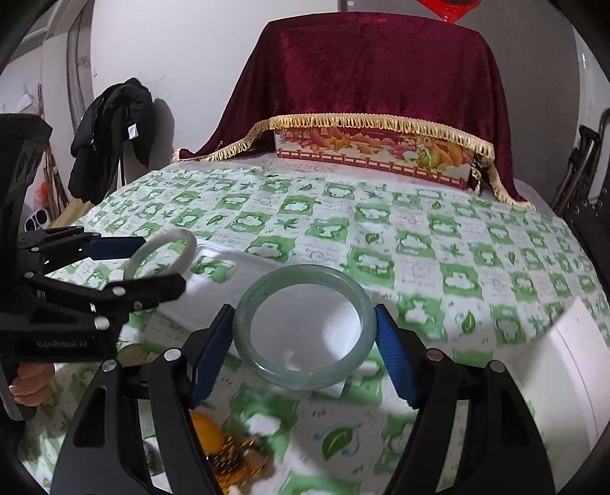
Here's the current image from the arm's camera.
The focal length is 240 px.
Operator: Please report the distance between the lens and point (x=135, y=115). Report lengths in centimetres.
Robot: 63.7 centimetres
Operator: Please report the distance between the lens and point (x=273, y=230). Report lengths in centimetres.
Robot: 25.0 centimetres
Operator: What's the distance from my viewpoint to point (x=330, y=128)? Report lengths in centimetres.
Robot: 39.7 centimetres
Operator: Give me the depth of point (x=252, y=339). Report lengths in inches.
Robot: 6.0 inches
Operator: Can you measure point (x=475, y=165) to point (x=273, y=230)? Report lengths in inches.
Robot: 14.6 inches
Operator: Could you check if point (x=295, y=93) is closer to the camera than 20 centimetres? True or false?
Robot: False
